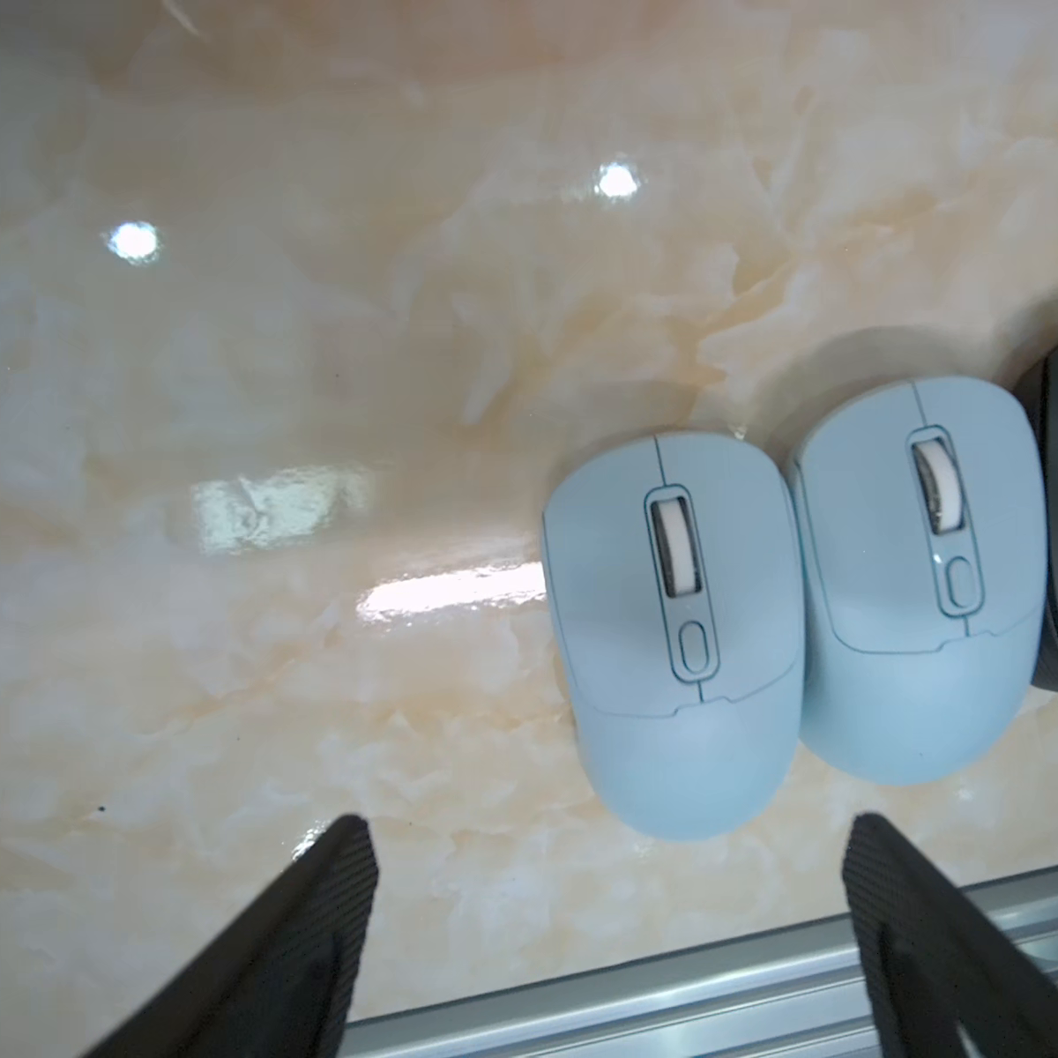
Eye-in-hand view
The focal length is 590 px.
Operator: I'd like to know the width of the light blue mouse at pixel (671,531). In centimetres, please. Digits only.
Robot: 5.5
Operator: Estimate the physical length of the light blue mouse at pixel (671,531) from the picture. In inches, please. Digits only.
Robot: 3.6
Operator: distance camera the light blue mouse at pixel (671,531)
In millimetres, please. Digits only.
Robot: 127
